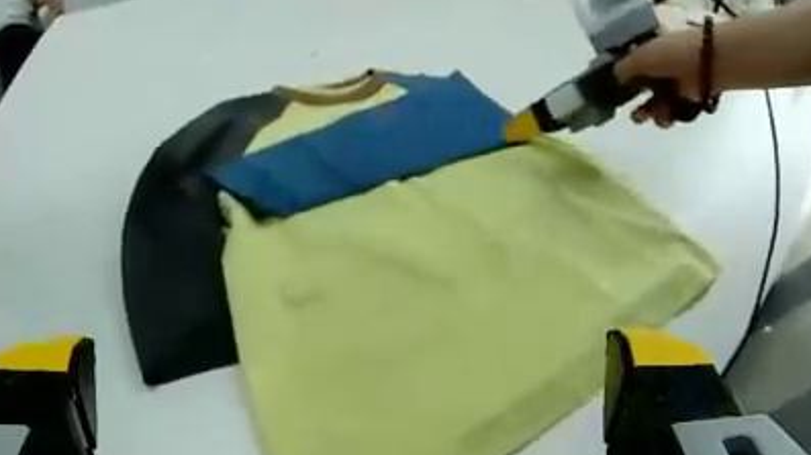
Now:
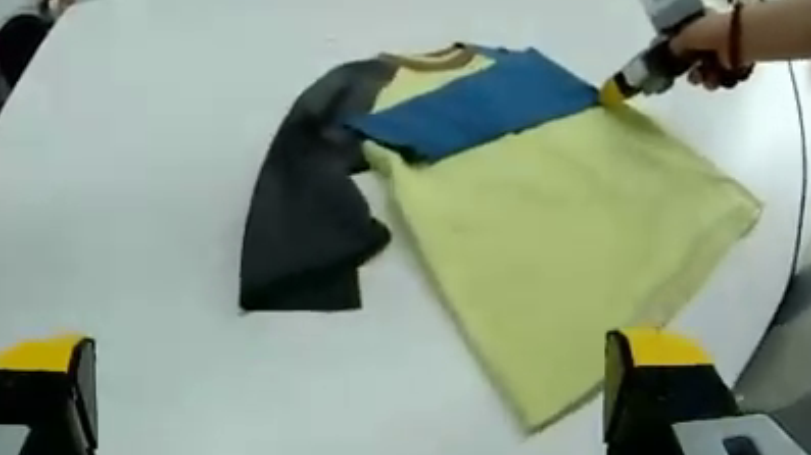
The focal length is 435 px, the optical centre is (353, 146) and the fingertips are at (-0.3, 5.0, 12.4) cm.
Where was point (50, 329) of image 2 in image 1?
[44, 333]
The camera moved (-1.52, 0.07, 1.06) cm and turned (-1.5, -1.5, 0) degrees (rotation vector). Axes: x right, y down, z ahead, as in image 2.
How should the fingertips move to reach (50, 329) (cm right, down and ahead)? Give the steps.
In image 1: (44, 333)
Lens distortion: too large to triangulate
Estimated depth ≈ 21.5 cm
Right of the camera ≈ -19.9 cm
Down from the camera ≈ 12.0 cm
From the fingertips = (right, down, depth) − fingertips = (-19.9, 12.0, 21.5) − (-0.3, 5.0, 12.4) = (-19.6, 7.0, 9.1) cm
Between the fingers? no
